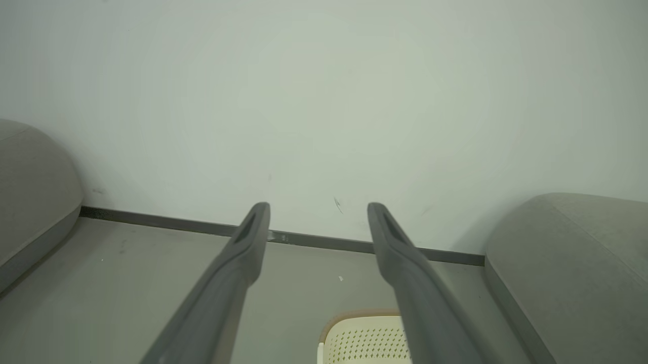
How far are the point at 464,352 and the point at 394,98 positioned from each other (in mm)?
542

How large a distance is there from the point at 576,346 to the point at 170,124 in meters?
0.954

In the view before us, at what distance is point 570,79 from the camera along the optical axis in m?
0.482

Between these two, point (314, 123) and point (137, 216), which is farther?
point (137, 216)

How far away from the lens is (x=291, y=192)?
67.8cm

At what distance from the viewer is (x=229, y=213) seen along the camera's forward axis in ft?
2.392

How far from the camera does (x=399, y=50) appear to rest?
0.488 metres

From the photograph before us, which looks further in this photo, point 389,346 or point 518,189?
point 518,189

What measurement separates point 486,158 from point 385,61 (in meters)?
0.343

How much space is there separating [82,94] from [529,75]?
1.015 metres

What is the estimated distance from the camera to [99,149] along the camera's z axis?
644 millimetres

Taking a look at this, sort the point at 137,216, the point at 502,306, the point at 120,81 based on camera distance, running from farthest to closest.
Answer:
the point at 137,216 > the point at 502,306 > the point at 120,81

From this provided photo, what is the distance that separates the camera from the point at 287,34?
1.595 feet

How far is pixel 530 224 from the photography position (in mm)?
553

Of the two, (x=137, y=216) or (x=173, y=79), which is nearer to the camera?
(x=173, y=79)

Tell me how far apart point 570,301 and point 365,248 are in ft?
1.528

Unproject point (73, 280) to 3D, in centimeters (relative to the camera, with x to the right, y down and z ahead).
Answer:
(-59.1, 25.1, 53.1)

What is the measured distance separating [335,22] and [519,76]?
0.393 meters

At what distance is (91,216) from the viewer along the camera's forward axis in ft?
2.342

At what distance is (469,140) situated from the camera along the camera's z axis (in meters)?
0.570

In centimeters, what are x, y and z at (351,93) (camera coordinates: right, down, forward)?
(5.7, -17.6, 53.8)

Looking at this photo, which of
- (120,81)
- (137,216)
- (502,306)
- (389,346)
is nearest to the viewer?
(389,346)

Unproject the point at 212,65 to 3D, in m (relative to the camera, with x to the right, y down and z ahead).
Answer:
(-0.245, -0.236, 0.524)
